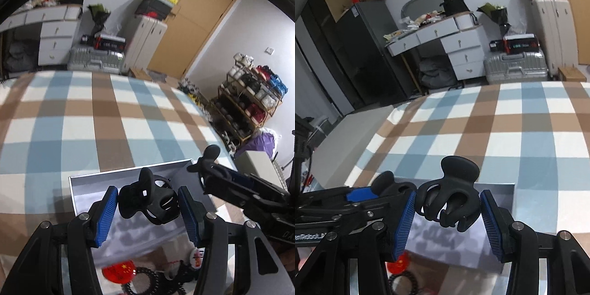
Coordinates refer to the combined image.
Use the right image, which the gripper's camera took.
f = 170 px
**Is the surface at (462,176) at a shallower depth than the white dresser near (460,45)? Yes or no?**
Yes.

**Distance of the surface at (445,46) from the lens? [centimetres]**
128.2 centimetres.

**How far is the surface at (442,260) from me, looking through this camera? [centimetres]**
18.2 centimetres.

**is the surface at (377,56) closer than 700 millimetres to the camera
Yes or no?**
No.

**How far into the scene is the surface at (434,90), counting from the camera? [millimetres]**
1761 millimetres.

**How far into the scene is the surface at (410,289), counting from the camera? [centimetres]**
16.1 centimetres.

